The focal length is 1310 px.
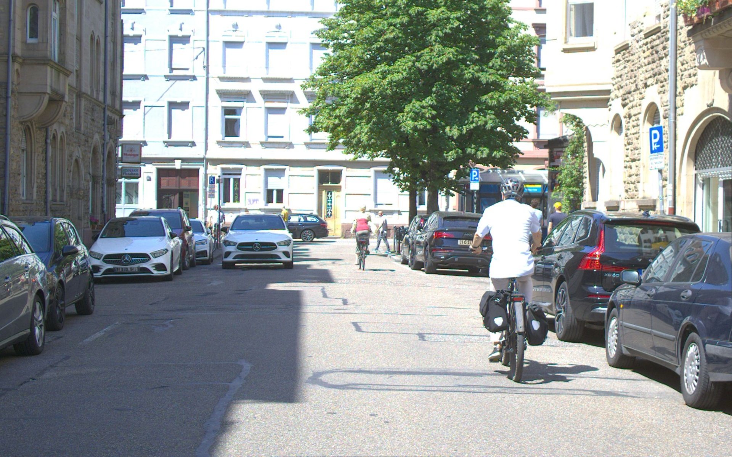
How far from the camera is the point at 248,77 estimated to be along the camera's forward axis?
234ft

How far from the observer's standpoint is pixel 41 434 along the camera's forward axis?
8.73 meters

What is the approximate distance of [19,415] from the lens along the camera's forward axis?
958 cm

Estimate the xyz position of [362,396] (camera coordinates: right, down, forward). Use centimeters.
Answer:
(-1, 139, 1062)

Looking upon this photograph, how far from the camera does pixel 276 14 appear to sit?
7142 cm

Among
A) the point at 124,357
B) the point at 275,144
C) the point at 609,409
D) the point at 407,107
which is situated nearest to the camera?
the point at 609,409

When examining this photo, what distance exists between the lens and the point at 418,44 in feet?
149

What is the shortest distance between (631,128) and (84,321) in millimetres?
17466

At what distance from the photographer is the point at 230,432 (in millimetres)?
8876

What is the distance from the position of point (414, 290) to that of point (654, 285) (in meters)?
12.7

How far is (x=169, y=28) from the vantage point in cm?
7116

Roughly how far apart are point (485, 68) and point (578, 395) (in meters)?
31.9

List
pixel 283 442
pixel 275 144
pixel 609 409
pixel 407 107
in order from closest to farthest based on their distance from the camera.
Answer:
pixel 283 442 < pixel 609 409 < pixel 407 107 < pixel 275 144

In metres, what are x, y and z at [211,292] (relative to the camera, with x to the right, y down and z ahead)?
(-2.78, 1.24, 23.86)

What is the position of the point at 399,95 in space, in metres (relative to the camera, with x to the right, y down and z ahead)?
(1.18, -4.15, 42.28)

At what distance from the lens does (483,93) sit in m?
43.0

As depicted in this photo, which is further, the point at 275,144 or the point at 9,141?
the point at 275,144

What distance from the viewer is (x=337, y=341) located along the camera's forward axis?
48.9 feet

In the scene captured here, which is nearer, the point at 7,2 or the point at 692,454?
the point at 692,454

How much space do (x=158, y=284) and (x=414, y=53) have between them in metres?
19.9

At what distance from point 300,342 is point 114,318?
485cm

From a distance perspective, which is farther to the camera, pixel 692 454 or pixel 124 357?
pixel 124 357

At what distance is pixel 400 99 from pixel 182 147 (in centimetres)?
3072
